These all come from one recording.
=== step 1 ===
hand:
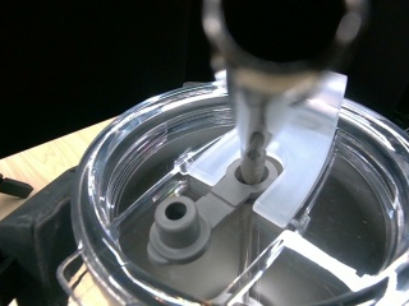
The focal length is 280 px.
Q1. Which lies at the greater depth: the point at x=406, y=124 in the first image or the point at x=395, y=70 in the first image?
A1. the point at x=406, y=124 in the first image

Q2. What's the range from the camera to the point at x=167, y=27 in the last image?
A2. approximately 1.47 metres

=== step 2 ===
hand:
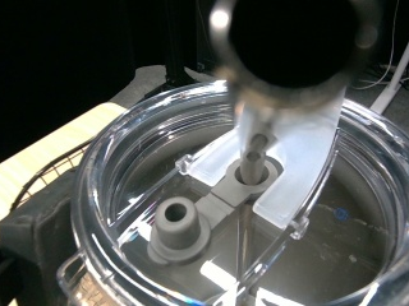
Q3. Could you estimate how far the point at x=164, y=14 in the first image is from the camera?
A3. approximately 1.41 metres

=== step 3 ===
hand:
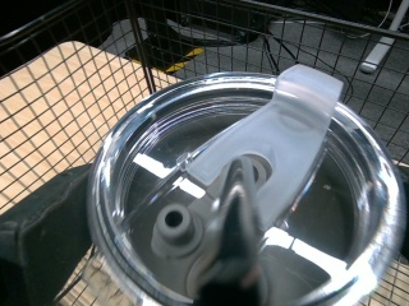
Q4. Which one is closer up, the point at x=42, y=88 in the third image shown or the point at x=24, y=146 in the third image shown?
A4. the point at x=24, y=146 in the third image shown

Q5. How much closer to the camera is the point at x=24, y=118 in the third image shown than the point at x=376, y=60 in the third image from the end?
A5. 0.94 metres

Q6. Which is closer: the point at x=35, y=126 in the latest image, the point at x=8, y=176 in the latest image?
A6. the point at x=8, y=176 in the latest image

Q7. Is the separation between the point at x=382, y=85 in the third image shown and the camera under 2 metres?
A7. yes

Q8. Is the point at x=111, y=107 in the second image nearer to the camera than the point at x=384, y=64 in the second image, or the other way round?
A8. the point at x=111, y=107 in the second image

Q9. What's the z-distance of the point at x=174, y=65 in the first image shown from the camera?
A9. approximately 1.62 metres

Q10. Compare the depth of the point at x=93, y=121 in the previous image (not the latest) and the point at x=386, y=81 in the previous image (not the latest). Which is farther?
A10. the point at x=386, y=81 in the previous image (not the latest)

